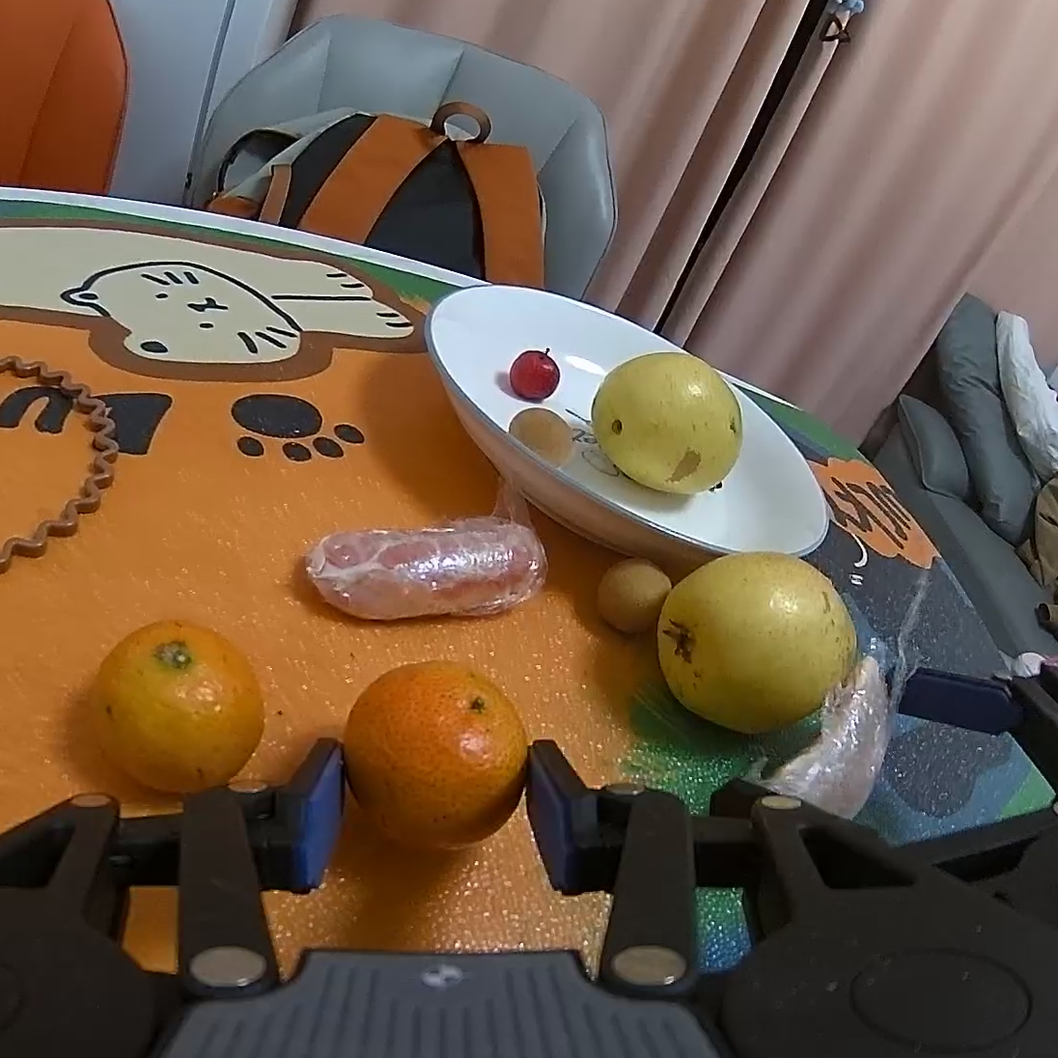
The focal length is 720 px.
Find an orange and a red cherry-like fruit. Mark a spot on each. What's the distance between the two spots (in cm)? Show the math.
Orange: pixel (432, 737), depth ≈ 13.5 cm
Red cherry-like fruit: pixel (534, 375), depth ≈ 33.2 cm
Offset across the image ≈ 13.7 cm
Depth offset = 33.2 − 13.5 = 19.7 cm
Total distance = √(offset across the image² + depth offset²) = √(13.7² + 19.7²) = 24.0 cm
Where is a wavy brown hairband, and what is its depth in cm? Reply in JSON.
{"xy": [99, 480], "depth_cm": 21.7}
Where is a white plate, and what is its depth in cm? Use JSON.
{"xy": [770, 506], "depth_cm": 32.1}
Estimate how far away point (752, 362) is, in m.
1.65
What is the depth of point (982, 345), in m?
1.59
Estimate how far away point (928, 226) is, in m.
1.35
